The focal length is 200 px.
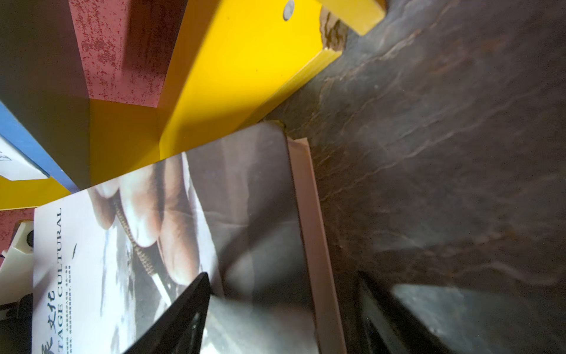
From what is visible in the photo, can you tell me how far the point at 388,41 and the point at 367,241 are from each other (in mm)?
84

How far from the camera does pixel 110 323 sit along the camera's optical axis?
5.17 inches

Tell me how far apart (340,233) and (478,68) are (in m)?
0.081

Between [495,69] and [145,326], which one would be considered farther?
[145,326]

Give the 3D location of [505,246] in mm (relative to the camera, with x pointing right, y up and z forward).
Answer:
(69, -21, 61)

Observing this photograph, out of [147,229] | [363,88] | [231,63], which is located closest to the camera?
[363,88]

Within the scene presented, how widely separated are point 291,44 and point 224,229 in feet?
0.333

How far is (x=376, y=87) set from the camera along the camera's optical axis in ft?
0.293

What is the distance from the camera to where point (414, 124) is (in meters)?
0.079

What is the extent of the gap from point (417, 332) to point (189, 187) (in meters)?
0.107

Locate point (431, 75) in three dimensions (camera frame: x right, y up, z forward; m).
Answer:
(0.057, 0.034, 0.074)

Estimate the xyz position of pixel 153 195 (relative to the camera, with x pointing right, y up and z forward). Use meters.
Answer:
(-0.074, -0.012, 0.118)

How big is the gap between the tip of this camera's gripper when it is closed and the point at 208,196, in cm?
5.3

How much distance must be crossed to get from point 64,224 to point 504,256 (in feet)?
0.888

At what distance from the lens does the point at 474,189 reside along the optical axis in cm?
6.6

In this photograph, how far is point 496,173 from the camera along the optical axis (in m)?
0.062

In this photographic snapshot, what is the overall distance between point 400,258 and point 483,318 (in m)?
0.027

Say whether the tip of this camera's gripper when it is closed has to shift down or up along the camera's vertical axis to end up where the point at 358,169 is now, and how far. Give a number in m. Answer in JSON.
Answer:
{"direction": "up", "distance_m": 0.052}

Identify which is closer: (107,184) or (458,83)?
(458,83)

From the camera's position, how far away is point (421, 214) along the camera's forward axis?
78 millimetres

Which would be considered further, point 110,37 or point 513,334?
point 110,37

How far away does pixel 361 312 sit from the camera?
0.086m

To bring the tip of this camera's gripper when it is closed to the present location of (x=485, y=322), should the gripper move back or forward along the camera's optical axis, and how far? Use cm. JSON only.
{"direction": "back", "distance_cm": 3.1}

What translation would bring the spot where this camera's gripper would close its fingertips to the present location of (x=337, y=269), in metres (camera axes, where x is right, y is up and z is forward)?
(0.031, 0.002, 0.013)

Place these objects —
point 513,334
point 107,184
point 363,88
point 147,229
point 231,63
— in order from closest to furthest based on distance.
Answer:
point 513,334
point 363,88
point 147,229
point 107,184
point 231,63

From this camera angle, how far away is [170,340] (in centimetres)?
6.5

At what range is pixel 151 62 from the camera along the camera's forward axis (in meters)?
0.460
